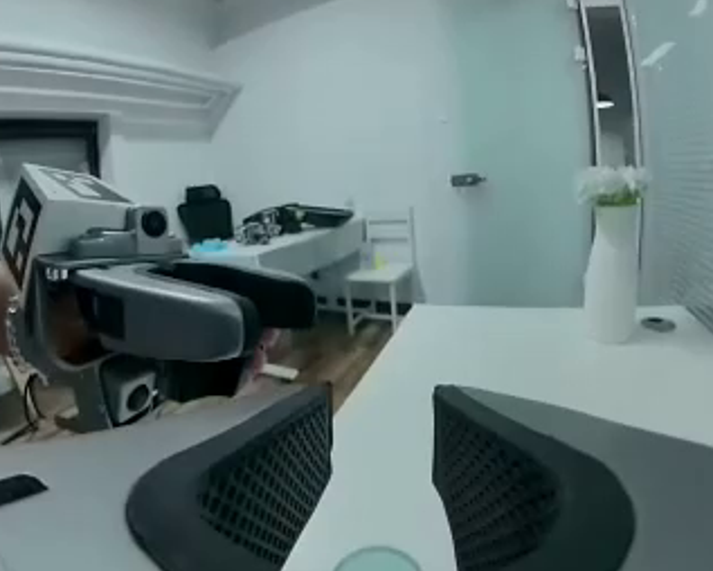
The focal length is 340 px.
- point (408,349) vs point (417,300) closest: point (408,349)
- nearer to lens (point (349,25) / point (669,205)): point (669,205)
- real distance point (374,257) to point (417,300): 0.44 meters
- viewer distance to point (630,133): 1.57 meters
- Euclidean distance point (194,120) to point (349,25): 1.66 meters
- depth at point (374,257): 2.47 meters
